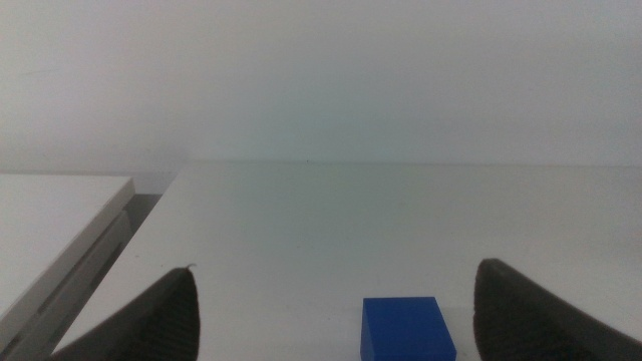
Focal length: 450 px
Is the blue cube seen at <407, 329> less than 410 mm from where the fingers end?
Yes.
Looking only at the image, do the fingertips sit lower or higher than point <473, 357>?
Higher.
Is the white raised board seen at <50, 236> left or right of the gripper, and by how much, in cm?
Left: 28.0 cm.
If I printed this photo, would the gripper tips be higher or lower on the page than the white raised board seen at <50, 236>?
Lower.
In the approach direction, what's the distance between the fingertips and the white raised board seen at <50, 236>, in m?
About 0.316 m.
